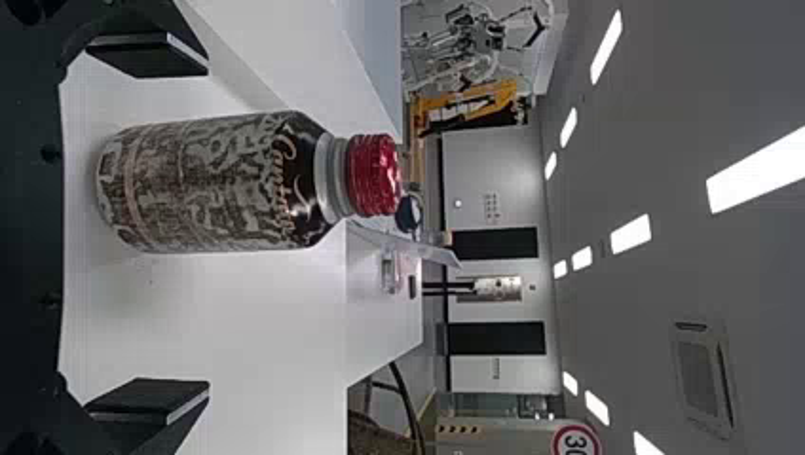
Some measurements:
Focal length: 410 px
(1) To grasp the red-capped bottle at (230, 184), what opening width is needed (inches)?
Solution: 2.3 in
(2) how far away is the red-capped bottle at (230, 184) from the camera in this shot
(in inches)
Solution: 6.6 in
